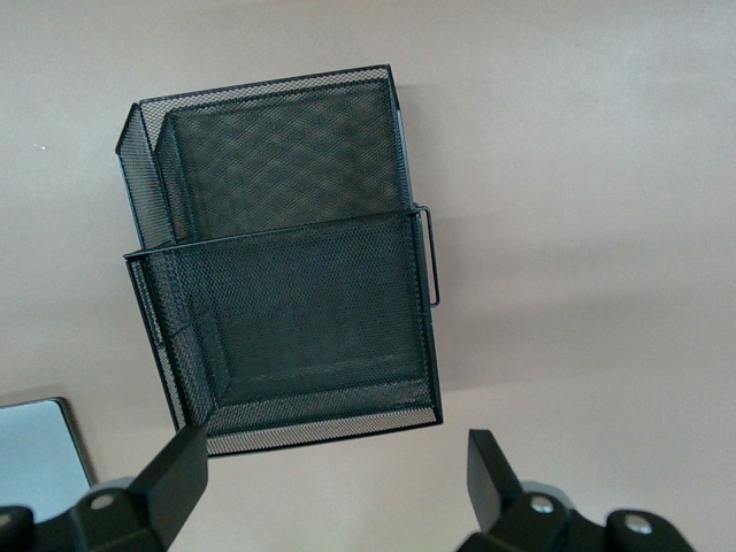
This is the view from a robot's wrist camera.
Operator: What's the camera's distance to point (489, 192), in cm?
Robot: 51.5
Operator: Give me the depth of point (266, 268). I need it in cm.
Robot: 52.1
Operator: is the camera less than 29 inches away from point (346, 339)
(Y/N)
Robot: Y.
